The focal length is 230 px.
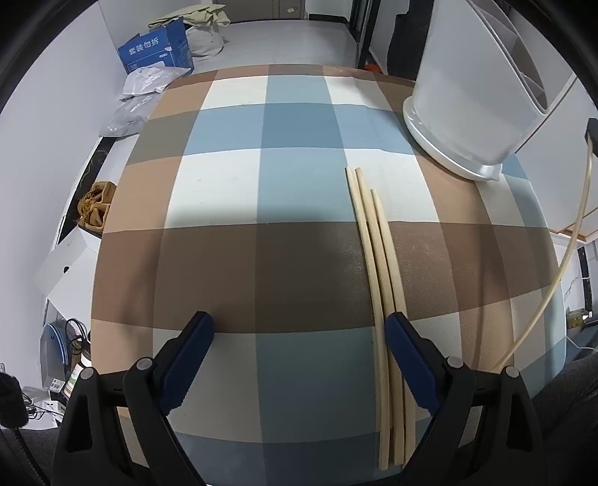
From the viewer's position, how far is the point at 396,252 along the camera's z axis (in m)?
0.133

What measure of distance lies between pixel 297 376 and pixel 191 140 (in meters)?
0.187

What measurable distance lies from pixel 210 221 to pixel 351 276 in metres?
0.091

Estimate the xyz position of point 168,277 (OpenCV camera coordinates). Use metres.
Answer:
(-0.078, 0.013, 0.122)

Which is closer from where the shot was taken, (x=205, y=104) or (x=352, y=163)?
(x=352, y=163)

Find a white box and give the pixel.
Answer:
(64,265)

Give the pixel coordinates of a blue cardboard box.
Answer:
(157, 49)

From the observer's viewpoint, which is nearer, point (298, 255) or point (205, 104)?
point (298, 255)

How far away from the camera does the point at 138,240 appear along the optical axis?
5.06 inches

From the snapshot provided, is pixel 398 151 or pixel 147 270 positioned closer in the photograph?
pixel 147 270

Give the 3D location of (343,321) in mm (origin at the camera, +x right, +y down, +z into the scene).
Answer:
(24, 36, 119)

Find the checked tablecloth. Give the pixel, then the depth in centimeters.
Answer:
[262,187], 14.5 centimeters

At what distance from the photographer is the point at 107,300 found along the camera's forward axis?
113mm

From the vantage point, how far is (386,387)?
0.342ft

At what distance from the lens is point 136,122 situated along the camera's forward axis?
25.14 inches

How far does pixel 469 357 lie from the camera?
110 millimetres

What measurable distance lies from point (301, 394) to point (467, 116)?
205 mm

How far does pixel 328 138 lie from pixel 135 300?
180 millimetres

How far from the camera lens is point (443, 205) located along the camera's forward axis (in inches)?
5.79

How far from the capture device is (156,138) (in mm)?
160

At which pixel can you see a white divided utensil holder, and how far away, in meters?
(460, 105), 0.103 meters
